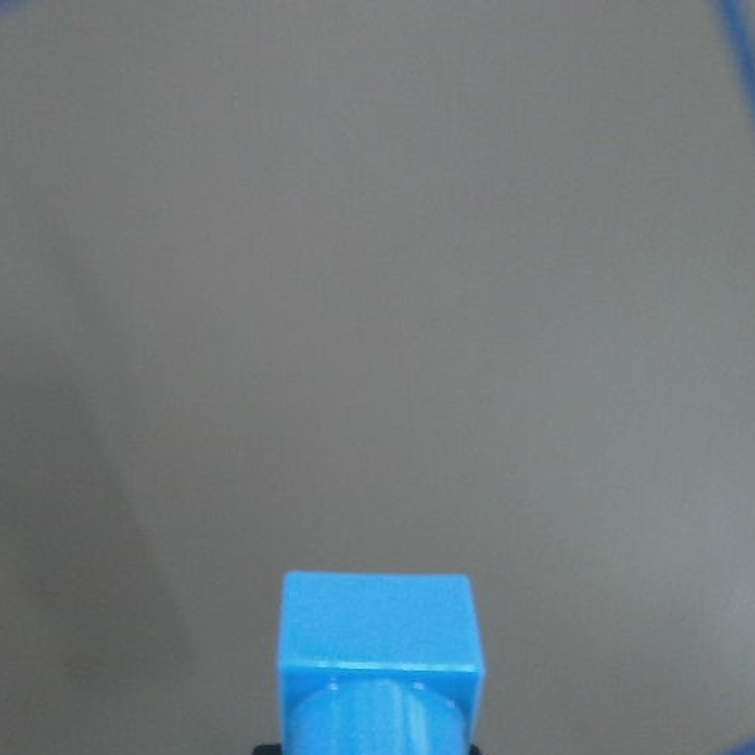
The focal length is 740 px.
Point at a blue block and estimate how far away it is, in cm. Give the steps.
Pixel: (366, 674)
Edge pixels: (278, 668), (484, 668)
Size in pixels = 484 - 278 = 206 px
Physical size ≈ 3.8 cm
Distance = focal length × physical size / size in pixels = 740 × 3.8 / 206 = 13.7 cm
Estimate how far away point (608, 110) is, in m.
0.29
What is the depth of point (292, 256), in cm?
29.3
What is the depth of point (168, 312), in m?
0.29
